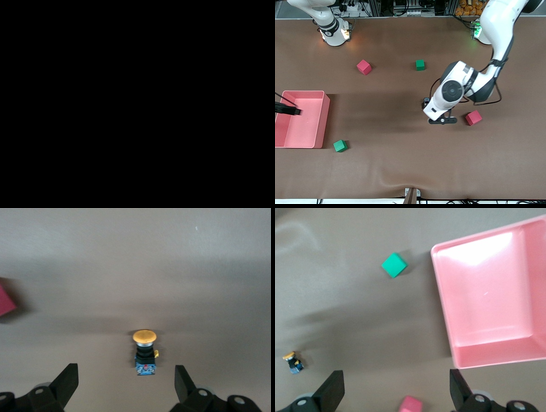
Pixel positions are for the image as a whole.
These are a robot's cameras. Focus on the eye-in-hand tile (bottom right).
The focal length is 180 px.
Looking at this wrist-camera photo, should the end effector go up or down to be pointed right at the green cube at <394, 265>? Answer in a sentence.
Pointing the TCP at the green cube at <394, 265> means moving it in the image up.
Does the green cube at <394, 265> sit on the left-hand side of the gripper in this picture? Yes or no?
yes
